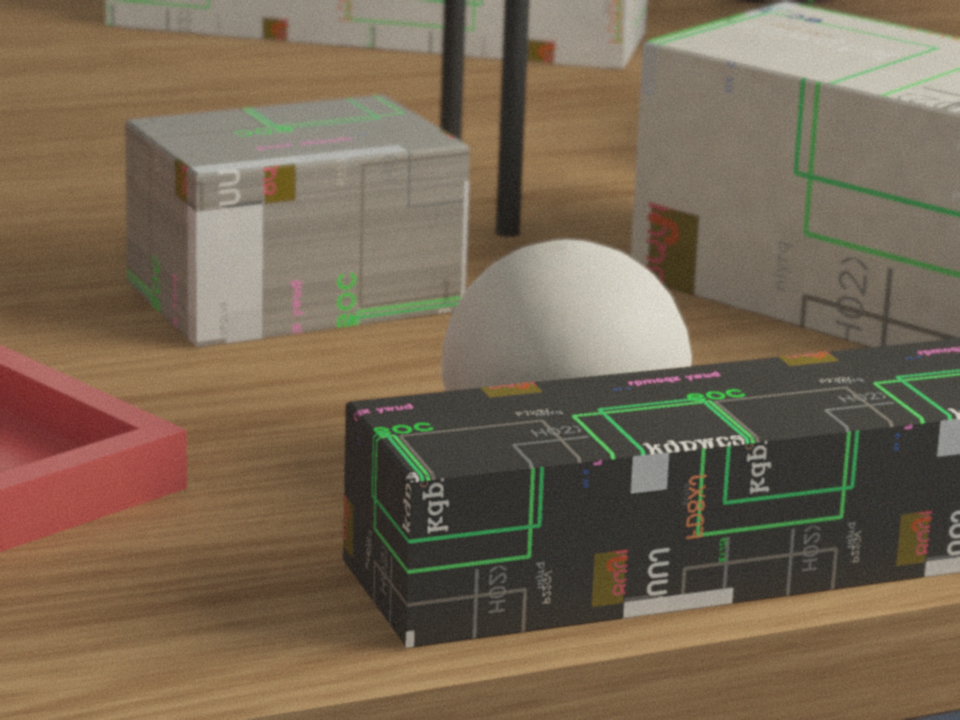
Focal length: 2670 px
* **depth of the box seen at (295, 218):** 0.688 meters
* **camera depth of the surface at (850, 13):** 1.061 meters
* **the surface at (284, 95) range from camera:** 0.919 meters
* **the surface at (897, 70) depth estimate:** 0.708 meters
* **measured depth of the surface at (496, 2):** 0.965 meters
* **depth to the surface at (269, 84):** 0.931 meters
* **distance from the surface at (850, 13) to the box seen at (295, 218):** 0.432 meters
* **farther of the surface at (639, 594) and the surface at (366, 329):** the surface at (366, 329)
